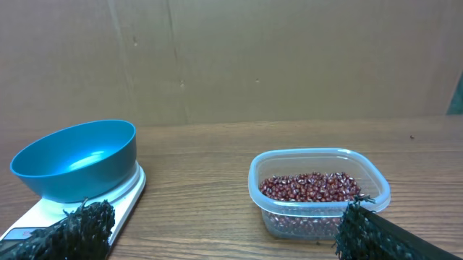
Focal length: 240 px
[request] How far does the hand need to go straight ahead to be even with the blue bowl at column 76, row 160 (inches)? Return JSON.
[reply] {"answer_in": 11.0}
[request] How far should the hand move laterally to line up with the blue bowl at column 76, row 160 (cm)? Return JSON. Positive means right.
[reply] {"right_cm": -27.4}
